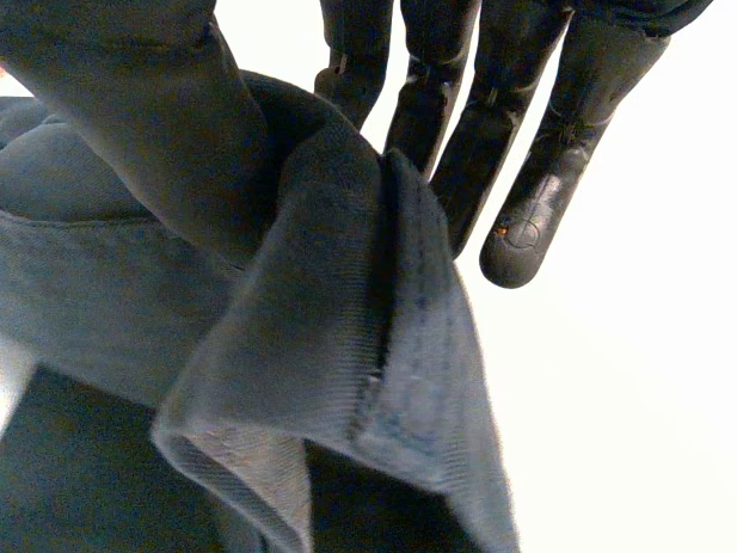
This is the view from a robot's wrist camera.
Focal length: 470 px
The distance from the camera to the point at x=685, y=177 is 54.9 cm.
Taking depth into account, the point at x=700, y=202 and the point at x=643, y=361 are 20.0 cm apart.
The point at x=643, y=361 lies at roughly 57.4 cm from the camera.
